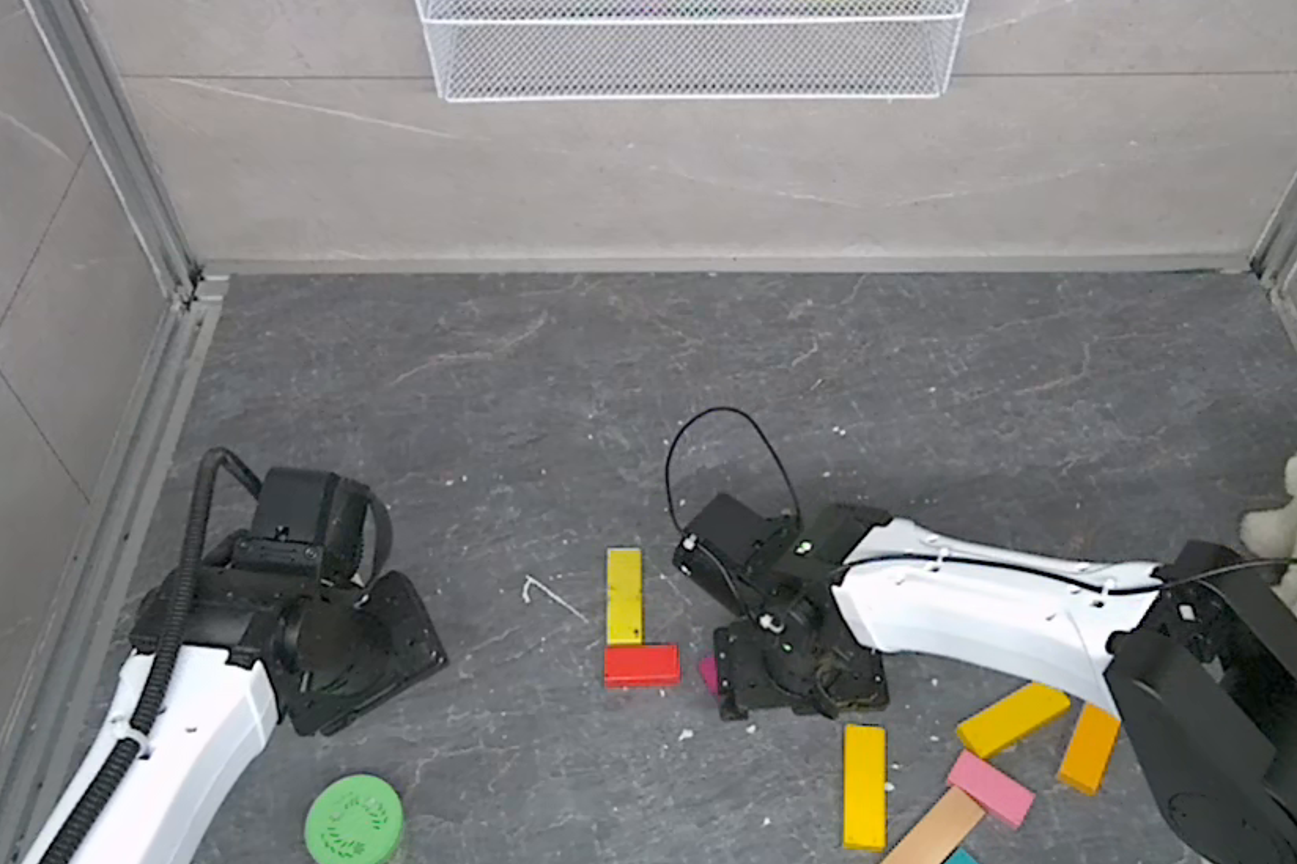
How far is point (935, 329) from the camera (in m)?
1.180
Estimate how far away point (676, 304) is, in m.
1.204
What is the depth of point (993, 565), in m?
0.600
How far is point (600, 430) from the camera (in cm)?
109.9
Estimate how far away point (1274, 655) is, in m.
0.515
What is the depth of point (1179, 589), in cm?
53.6
